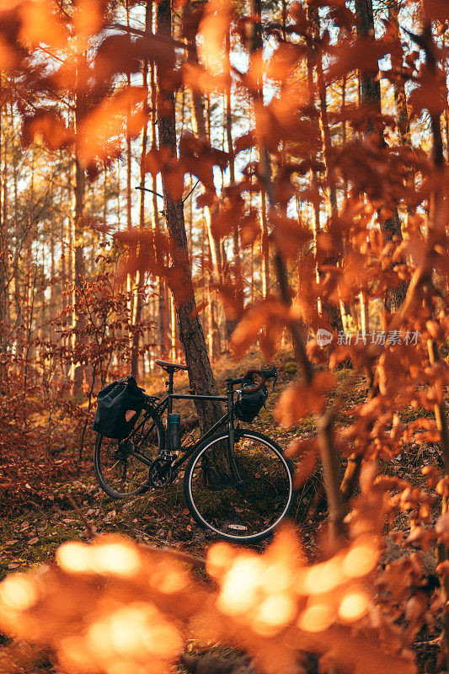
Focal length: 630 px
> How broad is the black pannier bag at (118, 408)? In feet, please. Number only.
1.0
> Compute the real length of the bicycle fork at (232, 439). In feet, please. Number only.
2.0
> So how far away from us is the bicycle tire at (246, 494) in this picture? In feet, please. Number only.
13.0
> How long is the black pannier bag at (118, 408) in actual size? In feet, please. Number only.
1.4
